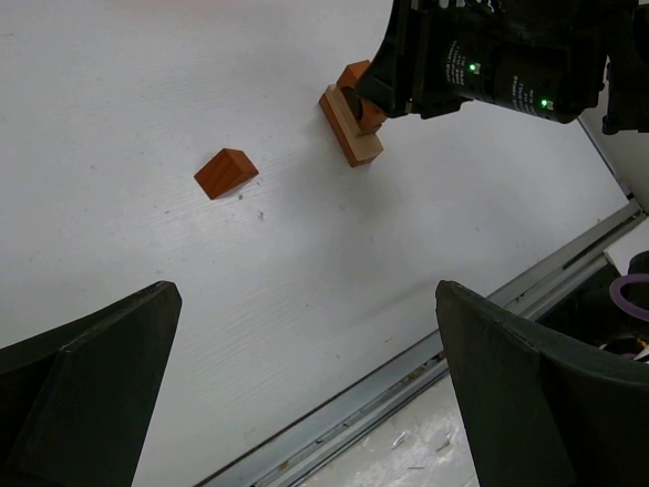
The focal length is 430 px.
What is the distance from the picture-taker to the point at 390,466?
1.277 feet

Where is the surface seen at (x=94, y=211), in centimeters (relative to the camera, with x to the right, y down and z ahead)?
(-19.4, -2.7, 36.3)

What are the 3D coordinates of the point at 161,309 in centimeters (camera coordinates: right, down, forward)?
(-5.1, 2.1, 13.6)

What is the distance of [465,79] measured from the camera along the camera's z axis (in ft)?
1.022

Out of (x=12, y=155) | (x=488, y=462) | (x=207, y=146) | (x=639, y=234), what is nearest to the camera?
(x=488, y=462)

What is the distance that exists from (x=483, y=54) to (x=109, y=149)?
1.041ft

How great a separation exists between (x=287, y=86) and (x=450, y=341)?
0.410m

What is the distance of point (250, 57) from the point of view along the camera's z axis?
476mm

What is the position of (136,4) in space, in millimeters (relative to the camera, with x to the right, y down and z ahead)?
(-194, -247, 442)

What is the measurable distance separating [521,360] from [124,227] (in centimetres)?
35.4

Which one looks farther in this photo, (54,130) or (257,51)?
(257,51)

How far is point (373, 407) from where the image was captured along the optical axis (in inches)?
15.95

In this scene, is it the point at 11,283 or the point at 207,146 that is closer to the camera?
the point at 11,283

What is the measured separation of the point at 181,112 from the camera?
0.423 m

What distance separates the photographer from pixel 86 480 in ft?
0.309

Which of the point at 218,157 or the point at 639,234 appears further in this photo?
the point at 639,234

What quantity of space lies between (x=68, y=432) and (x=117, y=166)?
1.117ft

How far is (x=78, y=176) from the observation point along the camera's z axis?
0.367 m

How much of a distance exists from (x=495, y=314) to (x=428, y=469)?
356 millimetres

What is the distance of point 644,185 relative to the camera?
2.269ft

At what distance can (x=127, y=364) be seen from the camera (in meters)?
0.113

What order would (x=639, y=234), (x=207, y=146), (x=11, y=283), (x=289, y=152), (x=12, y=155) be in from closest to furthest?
(x=11, y=283) → (x=12, y=155) → (x=207, y=146) → (x=289, y=152) → (x=639, y=234)

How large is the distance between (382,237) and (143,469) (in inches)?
11.88
